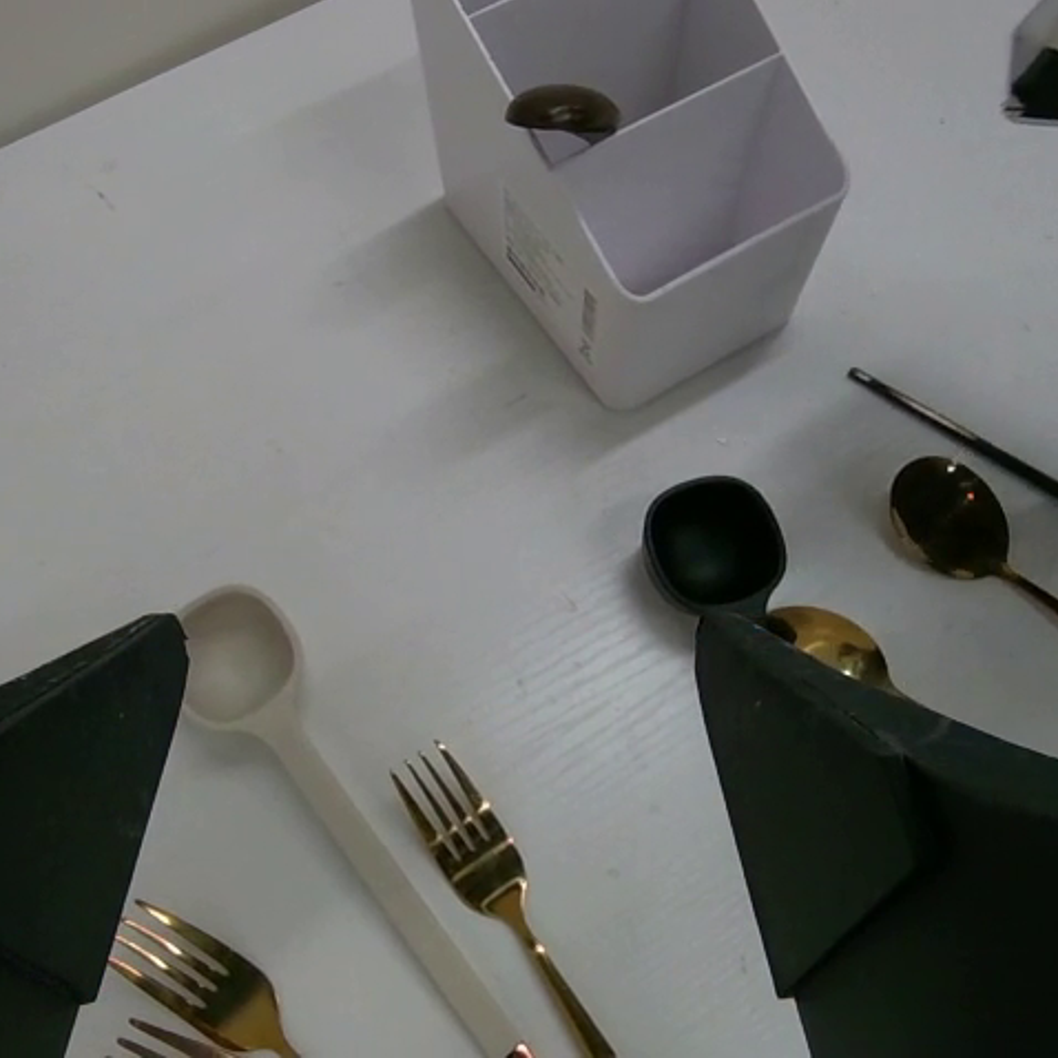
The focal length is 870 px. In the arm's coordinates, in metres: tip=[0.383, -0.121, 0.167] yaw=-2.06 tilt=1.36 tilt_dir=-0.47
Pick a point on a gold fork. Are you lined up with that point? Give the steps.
Gold fork: at (472, 848)
Spot straight below the gripper: (494, 798)
Offset right in the image ≈ -0.007 m
Offset up in the image ≈ -0.017 m
Image right, in the arm's axes = (cos(yaw), sin(yaw)) = (cos(-2.06), sin(-2.06)) = (-0.470, -0.883)
Image up, in the arm's axes = (-sin(yaw), cos(yaw)) = (0.883, -0.470)
Move = offset right · image right + offset up · image up = -0.007 · (-0.470, -0.883) + (-0.017) · (0.883, -0.470) = (-0.012, 0.014) m
New position = tip + move = (0.383, -0.121) + (-0.012, 0.014) = (0.371, -0.107) m
Length of the move = √((-0.012)² + 0.014²) = 0.018 m
Lined up (within 0.02 m)? 0.018 < 0.02, so yes
